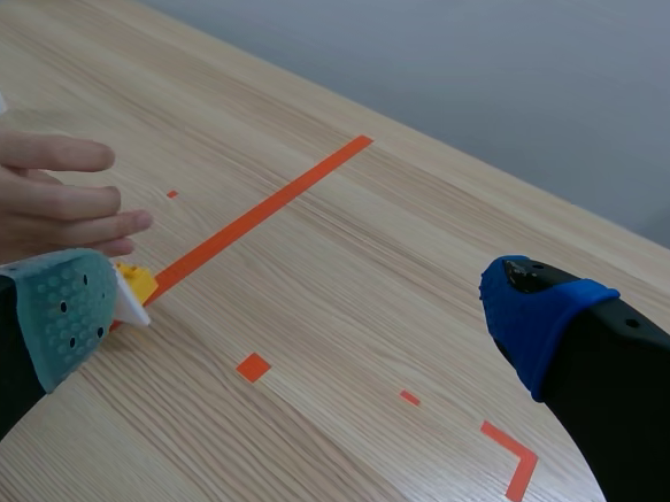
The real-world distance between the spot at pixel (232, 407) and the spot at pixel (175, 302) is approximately 10.6 centimetres.
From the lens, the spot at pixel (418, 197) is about 50.3 centimetres away.
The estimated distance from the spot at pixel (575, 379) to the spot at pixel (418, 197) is 43.0 centimetres.
